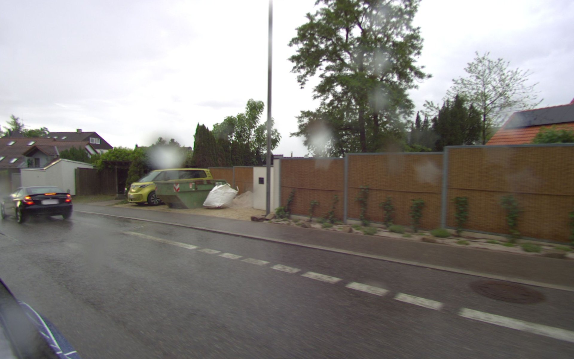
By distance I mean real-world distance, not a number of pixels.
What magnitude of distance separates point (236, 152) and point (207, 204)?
13952 millimetres

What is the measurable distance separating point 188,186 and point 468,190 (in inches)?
421

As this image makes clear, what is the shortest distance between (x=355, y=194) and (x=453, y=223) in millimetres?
2445

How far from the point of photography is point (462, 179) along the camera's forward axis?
21.2 feet

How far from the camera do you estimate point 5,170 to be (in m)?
35.8

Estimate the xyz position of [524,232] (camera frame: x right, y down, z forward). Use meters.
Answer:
(4.69, 1.01, 5.78)

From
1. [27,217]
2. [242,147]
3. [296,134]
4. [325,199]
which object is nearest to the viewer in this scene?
[325,199]

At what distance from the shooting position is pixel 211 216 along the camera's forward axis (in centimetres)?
1021

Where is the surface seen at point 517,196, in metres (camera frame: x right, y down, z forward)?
(4.60, 0.35, 5.84)

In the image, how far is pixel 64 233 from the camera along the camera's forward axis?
27.2ft

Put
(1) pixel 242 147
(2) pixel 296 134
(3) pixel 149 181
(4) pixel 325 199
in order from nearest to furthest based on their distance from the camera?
1. (4) pixel 325 199
2. (3) pixel 149 181
3. (2) pixel 296 134
4. (1) pixel 242 147

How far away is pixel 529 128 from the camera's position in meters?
19.7

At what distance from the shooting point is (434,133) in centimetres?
2227

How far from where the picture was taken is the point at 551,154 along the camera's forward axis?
550 cm

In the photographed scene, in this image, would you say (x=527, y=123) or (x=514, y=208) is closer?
(x=514, y=208)

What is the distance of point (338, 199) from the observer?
850cm

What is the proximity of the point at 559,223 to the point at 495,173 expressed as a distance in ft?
4.30

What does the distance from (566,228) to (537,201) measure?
60 cm

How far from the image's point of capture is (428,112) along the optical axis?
91.2 feet

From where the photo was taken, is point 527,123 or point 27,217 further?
point 527,123

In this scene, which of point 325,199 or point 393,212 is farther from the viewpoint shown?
point 325,199

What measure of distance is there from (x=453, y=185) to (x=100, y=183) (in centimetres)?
2607

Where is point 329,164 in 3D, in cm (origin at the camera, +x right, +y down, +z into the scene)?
(136, -39, 865)
